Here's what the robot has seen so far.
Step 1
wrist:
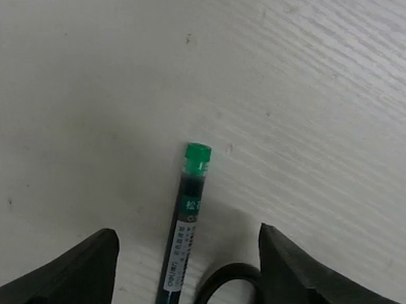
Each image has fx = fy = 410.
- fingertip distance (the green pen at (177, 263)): 1.8cm
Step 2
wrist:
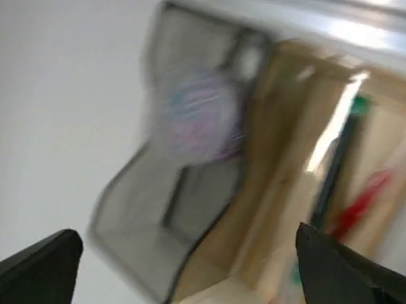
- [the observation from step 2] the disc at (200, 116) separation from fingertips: 9.7cm
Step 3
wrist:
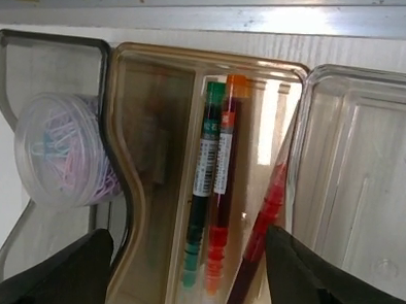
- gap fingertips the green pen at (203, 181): 6.4cm
